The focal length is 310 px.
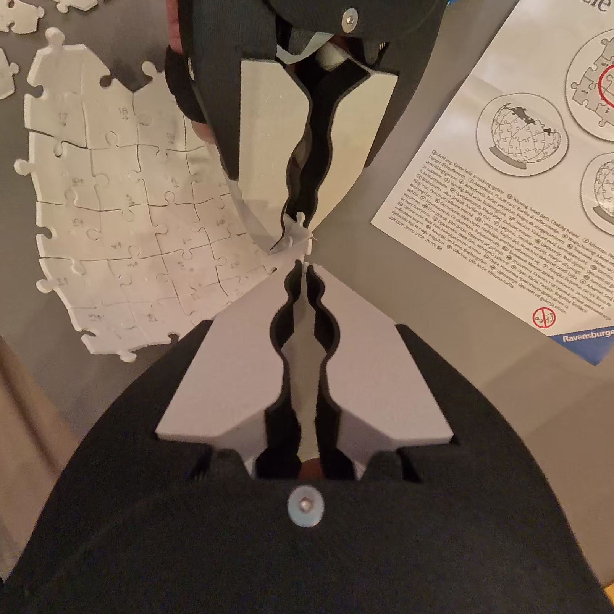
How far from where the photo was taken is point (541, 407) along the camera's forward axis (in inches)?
6.95

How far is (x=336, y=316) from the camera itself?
0.323 feet

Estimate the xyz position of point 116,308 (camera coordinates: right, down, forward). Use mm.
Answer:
(-90, 0, 144)

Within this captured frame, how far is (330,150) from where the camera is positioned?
5.08 inches

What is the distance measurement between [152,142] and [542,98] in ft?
0.713

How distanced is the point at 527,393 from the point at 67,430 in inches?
11.22

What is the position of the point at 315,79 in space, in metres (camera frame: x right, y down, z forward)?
(0.004, -0.096, 0.125)

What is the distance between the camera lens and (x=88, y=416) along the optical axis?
0.193 meters

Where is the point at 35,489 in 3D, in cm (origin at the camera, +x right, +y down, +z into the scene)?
(-17.3, 11.6, 20.0)

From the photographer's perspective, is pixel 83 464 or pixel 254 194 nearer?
pixel 83 464

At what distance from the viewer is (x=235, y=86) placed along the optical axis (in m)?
0.094

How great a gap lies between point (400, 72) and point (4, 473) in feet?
1.019

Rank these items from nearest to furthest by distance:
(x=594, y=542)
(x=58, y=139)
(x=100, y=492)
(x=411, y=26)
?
(x=100, y=492), (x=411, y=26), (x=58, y=139), (x=594, y=542)

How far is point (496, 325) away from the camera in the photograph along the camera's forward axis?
17.7cm

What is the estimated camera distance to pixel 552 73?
0.170 m

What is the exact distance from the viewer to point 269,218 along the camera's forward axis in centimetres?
14.3

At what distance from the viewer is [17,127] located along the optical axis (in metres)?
0.191

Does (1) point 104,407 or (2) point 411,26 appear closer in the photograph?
(2) point 411,26

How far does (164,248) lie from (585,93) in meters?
0.252

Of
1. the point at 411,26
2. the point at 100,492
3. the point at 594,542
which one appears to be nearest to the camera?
the point at 100,492

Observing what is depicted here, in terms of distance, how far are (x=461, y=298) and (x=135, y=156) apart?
0.629 feet

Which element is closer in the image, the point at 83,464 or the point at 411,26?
the point at 83,464

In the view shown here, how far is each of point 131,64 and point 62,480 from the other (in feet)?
0.766
